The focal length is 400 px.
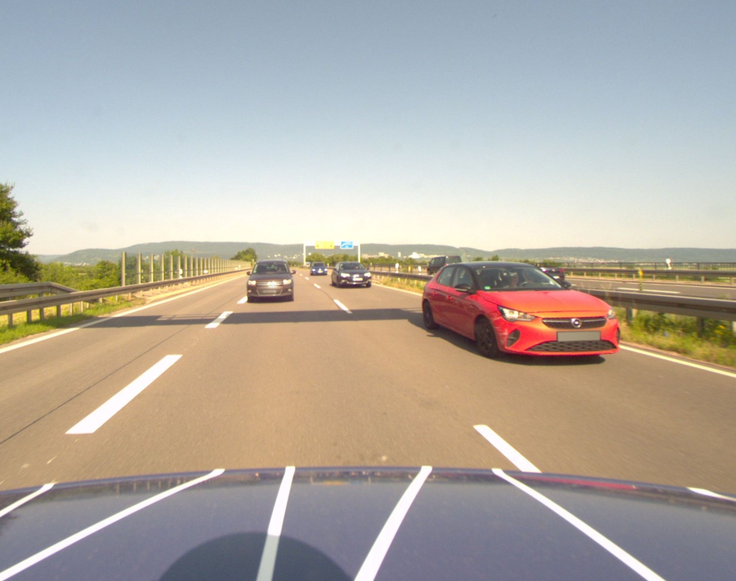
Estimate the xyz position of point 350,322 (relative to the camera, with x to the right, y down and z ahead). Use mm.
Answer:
(-552, 828, 10621)

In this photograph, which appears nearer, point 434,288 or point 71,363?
point 71,363

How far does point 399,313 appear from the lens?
1108 centimetres

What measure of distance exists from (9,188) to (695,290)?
3444cm

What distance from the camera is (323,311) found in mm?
12804

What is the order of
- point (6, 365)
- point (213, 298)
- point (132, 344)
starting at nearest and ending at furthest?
point (6, 365), point (132, 344), point (213, 298)

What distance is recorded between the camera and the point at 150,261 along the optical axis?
68.9ft

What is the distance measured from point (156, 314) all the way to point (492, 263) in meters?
39.5

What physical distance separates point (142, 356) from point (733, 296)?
21783 mm

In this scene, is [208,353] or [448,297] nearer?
[208,353]

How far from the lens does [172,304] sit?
1579 centimetres

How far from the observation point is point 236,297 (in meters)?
18.5

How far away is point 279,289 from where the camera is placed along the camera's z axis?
573 inches

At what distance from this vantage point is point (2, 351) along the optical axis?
709cm

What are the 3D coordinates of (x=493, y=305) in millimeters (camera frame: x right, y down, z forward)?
(2171, 265, 8025)

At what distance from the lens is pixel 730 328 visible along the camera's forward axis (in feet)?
23.1

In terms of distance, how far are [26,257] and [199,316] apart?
590 inches

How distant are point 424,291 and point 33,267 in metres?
21.8

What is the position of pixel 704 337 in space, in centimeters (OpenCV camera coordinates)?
(531, 73, 785)

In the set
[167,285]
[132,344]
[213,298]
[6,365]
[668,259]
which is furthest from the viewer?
[668,259]

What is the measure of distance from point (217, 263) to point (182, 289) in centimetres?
2043

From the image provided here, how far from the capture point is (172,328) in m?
9.94
